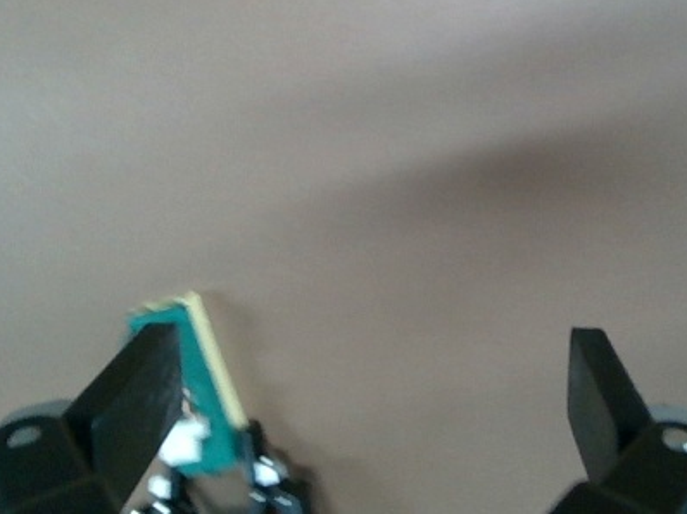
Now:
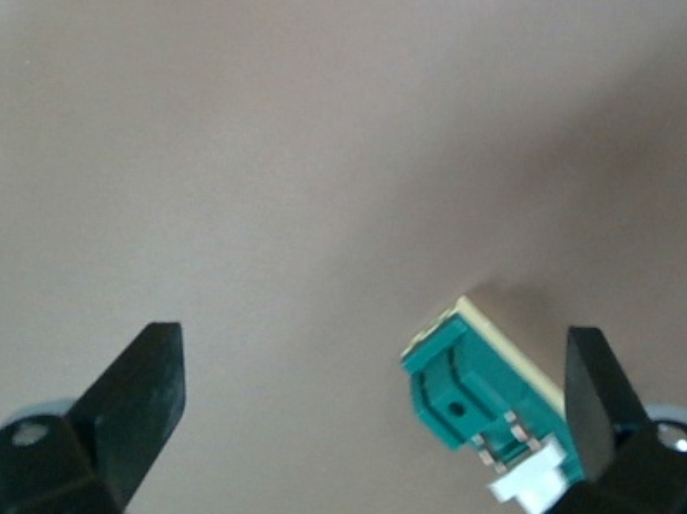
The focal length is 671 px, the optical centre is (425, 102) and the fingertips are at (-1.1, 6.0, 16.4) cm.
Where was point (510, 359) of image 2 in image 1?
[206, 351]
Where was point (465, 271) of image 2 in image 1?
[208, 275]
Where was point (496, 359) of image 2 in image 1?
[195, 347]
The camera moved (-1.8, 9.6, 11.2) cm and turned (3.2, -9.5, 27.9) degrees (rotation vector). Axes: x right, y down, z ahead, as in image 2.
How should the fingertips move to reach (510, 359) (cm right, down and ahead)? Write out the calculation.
In image 1: (206, 351)
Lens distortion: small
Corrected for the turn = (206, 351) rotated by (-3.2, 9.5, -27.9) degrees = (464, 435)
Parallax in y = 435 − 359 = 76 px
Pixels from centre = 435 − 102 = 333 px
Depth = (focal length × move down − pixels from centre × move ahead) / parallax = (671 × 9.6 − 333 × 11.2) / 76 = (6441.6 − 3729.6) / 76 = 2712 / 76 = 35.7 cm
Right of the camera = (x − centre x) × depth / focal length = (510 − 425) × 35.7 / 671 = 4.5 cm
Down from the camera = (y − centre y) × depth / focal length = (359 − 102) × 35.7 / 671 = 13.7 cm
Offset = (right, down, depth) − fingertips = (4.5, 13.7, 35.7) − (-1.1, 6.0, 16.4) = (5.6, 7.7, 19.3) cm
If I closed now, would that point be between the fingertips? no
